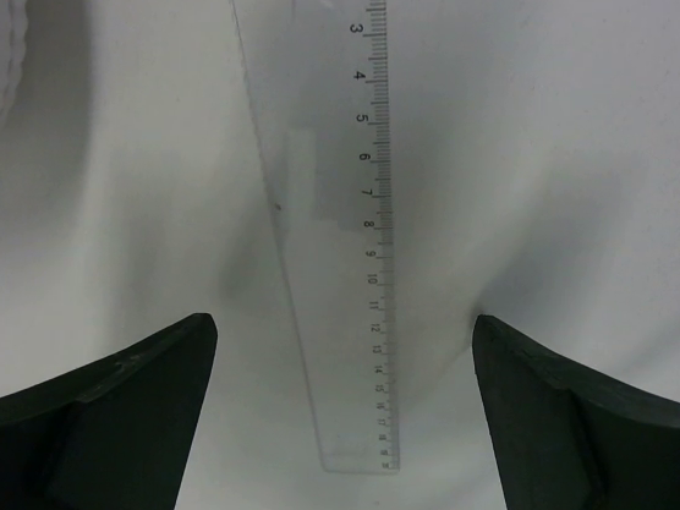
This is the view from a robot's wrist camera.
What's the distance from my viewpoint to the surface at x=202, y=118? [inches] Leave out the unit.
4.8
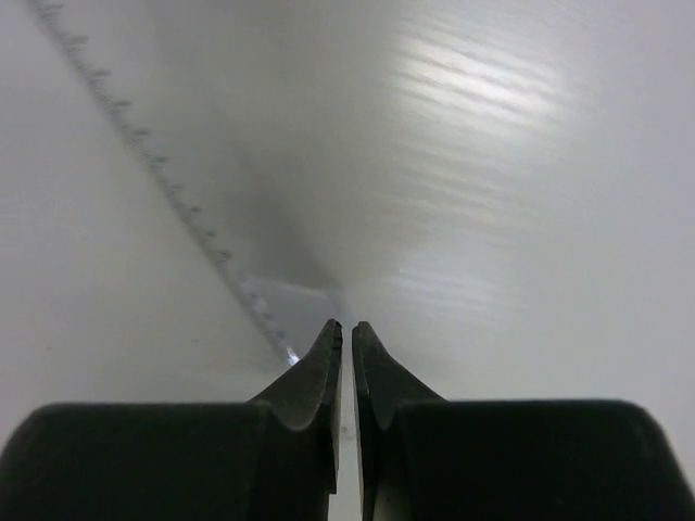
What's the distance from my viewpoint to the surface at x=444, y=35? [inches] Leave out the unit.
5.0
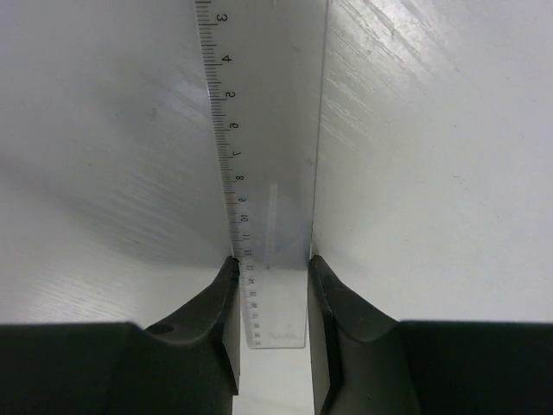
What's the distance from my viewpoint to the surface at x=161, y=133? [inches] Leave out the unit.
4.2
